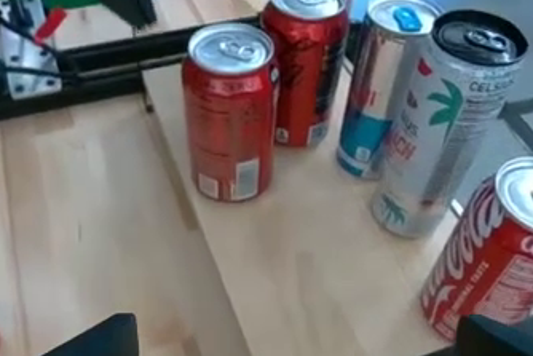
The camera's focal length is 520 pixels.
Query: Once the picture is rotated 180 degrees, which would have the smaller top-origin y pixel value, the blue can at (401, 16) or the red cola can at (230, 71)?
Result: the red cola can
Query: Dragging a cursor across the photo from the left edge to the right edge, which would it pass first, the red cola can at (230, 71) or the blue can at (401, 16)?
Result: the red cola can
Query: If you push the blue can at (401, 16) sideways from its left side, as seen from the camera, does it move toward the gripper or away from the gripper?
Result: away from the gripper
